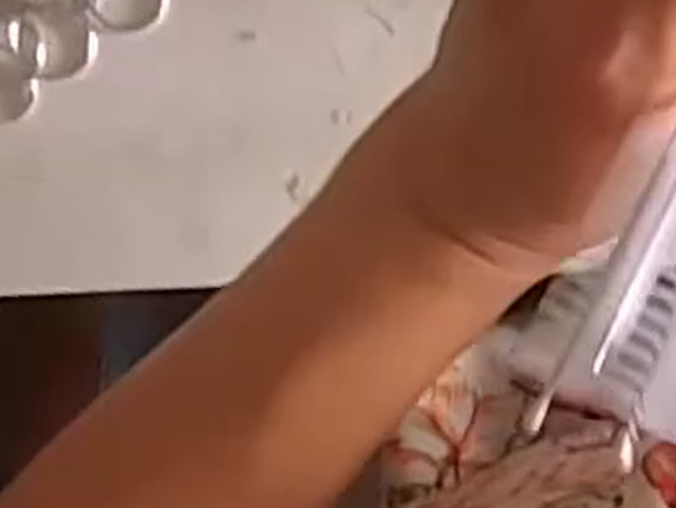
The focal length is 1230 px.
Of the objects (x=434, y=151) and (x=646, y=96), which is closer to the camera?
(x=646, y=96)

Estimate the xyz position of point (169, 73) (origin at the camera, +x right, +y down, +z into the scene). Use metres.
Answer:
(-0.052, -0.055, 0.380)

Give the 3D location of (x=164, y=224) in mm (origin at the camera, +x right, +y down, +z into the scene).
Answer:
(-54, -9, 384)

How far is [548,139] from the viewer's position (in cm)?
22.9

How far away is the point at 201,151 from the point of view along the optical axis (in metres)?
0.38

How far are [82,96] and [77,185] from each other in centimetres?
2.8

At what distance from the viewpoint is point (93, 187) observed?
38.6 cm

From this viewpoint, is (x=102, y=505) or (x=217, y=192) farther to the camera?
(x=217, y=192)

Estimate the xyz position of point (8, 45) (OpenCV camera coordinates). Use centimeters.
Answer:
(-10.1, -6.4, 38.2)

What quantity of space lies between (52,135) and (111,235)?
36 millimetres

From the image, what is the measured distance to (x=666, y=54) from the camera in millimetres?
203

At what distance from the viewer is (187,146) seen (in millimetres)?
381

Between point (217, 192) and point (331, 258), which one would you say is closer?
point (331, 258)

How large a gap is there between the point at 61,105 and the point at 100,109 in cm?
1.2

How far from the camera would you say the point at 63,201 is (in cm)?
38.7

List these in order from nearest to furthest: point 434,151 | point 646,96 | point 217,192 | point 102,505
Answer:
1. point 646,96
2. point 434,151
3. point 102,505
4. point 217,192

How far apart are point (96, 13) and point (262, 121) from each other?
6.1cm

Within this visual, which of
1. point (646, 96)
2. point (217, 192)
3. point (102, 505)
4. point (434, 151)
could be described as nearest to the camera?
point (646, 96)

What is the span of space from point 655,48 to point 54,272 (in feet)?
0.78

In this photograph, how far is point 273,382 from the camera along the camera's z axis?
28.1cm

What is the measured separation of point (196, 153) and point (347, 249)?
0.11 meters

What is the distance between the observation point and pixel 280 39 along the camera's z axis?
377 mm

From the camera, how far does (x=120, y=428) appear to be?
0.30m
